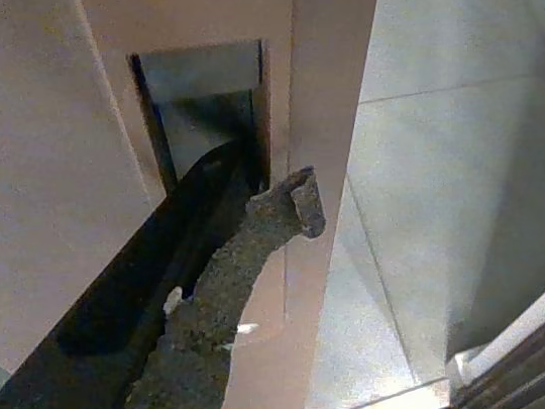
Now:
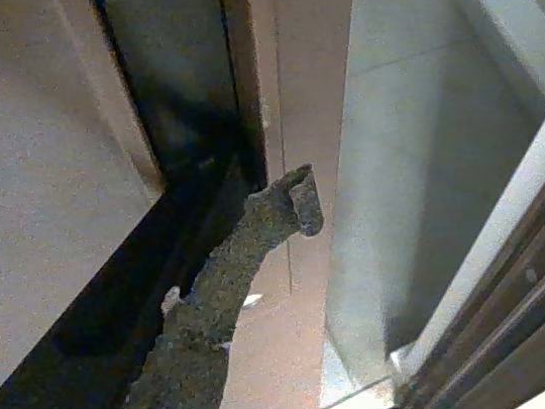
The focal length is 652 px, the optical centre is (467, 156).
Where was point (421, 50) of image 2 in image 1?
[509, 76]
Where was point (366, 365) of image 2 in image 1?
[428, 363]
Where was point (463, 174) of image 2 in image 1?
[536, 197]
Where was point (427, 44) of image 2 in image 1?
[515, 71]
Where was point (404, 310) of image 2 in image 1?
[469, 315]
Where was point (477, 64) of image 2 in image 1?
out of view
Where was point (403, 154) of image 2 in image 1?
[482, 170]
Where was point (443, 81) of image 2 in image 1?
[526, 107]
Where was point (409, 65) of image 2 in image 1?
[496, 87]
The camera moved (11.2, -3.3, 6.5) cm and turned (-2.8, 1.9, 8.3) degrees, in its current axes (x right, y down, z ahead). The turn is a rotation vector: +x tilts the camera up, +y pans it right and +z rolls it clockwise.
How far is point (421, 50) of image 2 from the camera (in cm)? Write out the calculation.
Same point in image 1: (509, 76)
Lens distortion: small
With the camera's turn undone = (509, 76) rotated by (2.8, -1.9, -8.3) degrees = (473, 40)
Disparity in x = 473 - 421 = 52 px
Pixels from centre = 473 - 467 = 6 px
Depth = (focal length · move right - pixels from centre · move ahead) / disparity = (652 · 11.2 - 6 · 6.5) / 52 = (7302.4 - 39) / 52 = 7263.4 / 52 = 139.7 cm
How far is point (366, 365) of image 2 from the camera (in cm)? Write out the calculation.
Same point in image 1: (428, 363)
Lens distortion: small
With the camera's turn undone = (428, 363) rotated by (2.8, -1.9, -8.3) degrees = (435, 334)
Disparity in x = 435 - 366 = 69 px
Pixels from centre = 435 - 467 = -32 px
Depth = (focal length · move right - pixels from centre · move ahead) / disparity = (652 · 11.2 - (-32) · 6.5) / 69 = (7302.4 - (-208)) / 69 = 7510.4 / 69 = 108.8 cm
